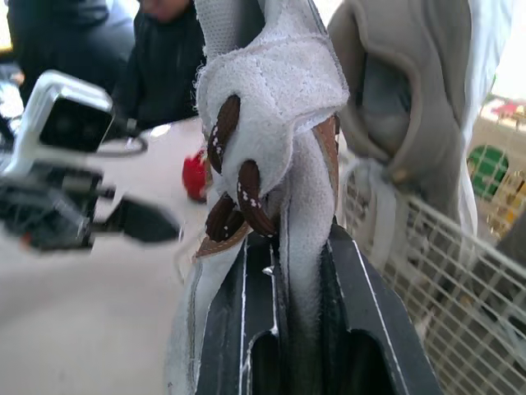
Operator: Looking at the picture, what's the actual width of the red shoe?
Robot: About 0.033 m
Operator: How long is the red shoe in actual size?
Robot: About 0.067 m
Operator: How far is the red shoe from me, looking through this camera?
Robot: About 0.454 m
